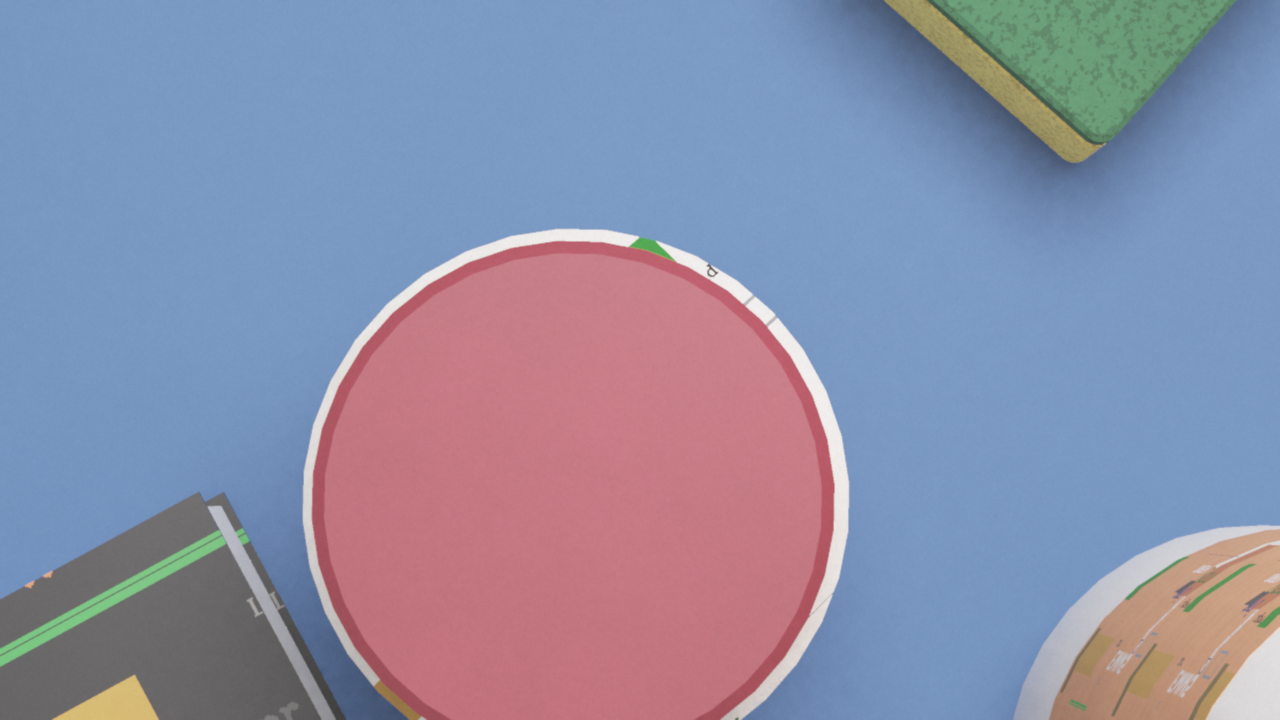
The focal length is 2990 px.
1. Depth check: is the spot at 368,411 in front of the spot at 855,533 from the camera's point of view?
yes
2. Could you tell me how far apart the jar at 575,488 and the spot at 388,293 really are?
approx. 0.114 metres
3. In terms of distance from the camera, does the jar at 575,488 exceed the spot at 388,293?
no
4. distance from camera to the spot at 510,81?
approx. 0.528 metres
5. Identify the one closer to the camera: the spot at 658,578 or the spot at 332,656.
the spot at 658,578
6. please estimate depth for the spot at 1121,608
approx. 0.478 metres
